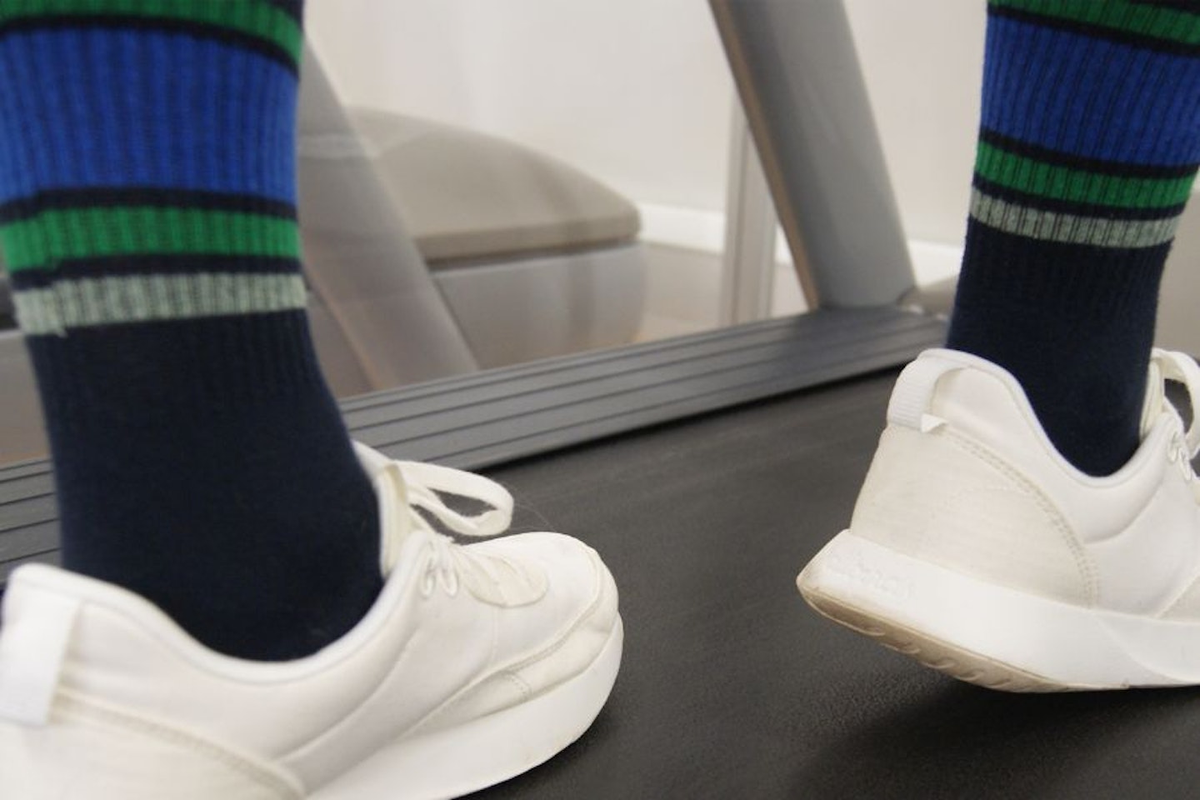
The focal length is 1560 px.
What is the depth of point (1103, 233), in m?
0.644
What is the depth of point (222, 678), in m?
0.526
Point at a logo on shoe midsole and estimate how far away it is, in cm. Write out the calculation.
Location: (870, 576)
Edges: (829, 559), (912, 594)
Size in pixels = sqrt((912 - 829)**2 + (594 - 559)**2) = 90 px
Real size ~ 3.8 cm
Depth = focal length * real size / size in pixels = 1560 * 3.8 / 90 = 65.9 cm
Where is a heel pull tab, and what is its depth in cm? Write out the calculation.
Location: (919, 392)
Edges: (904, 425), (936, 355)
Size in pixels = sqrt((936 - 904)**2 + (425 - 355)**2) = 77 px
Real size ~ 3.2 cm
Depth = focal length * real size / size in pixels = 1560 * 3.2 / 77 = 64.8 cm
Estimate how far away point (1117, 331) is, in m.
0.666
